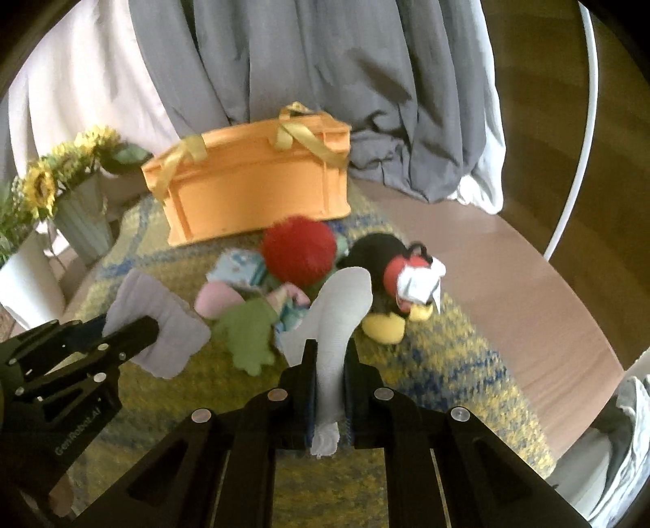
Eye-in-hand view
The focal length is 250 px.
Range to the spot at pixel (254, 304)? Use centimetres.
18.7 centimeters

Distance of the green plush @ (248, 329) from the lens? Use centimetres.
17.9 centimeters

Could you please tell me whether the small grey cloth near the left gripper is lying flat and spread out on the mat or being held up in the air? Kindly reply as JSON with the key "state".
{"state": "held up in the air"}

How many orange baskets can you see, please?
Just one

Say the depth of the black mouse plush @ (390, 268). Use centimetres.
20.1 centimeters

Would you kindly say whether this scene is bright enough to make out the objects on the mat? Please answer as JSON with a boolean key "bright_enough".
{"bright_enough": true}

